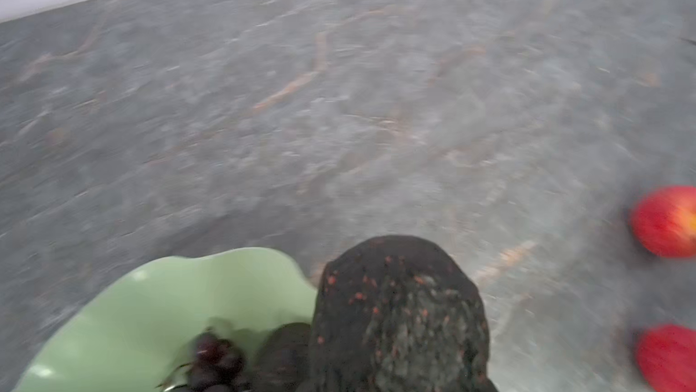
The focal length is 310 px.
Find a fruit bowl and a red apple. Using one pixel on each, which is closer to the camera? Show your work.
Fruit bowl: pixel (242, 291), depth ≈ 20.7 cm
Red apple: pixel (679, 221), depth ≈ 22.7 cm
Depths: 20.7 < 22.7
Closer: fruit bowl
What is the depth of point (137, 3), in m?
0.34
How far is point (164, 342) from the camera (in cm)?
21.5
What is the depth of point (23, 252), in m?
0.26
